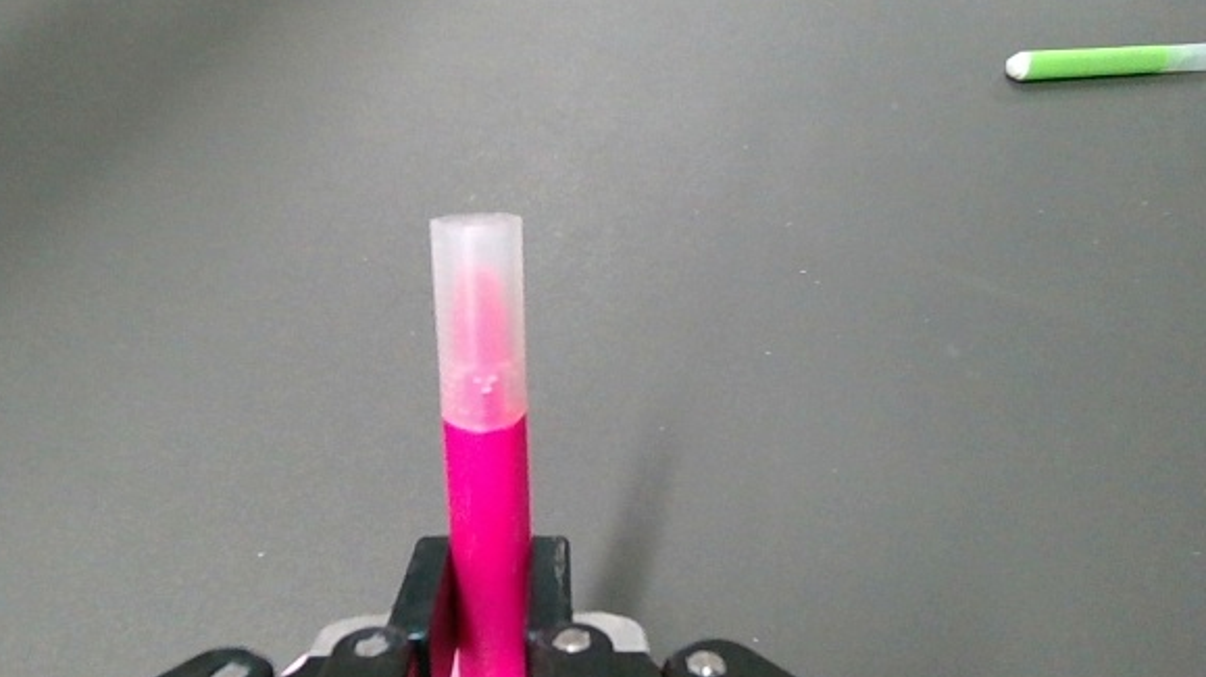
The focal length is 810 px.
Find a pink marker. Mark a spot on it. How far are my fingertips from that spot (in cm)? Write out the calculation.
Where the fingertips would meet: pixel (495, 622), depth ~ 16.4 cm
Pink marker: pixel (478, 246), depth ~ 13.5 cm
Forward = object depth - fingertip depth = 13.5 - 16.4 = -2.9 cm
Right of the fingertips ~ -0.1 cm
Down from the fingertips ~ -7.4 cm
Straight-line distance = sqrt(forward**2 + right**2 + down**2) = sqrt((-2.9)**2 + (-0.1)**2 + (-7.4)**2) = 7.9 cm
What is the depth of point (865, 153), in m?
0.417
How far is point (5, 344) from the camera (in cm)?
31.6
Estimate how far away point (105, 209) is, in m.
0.358
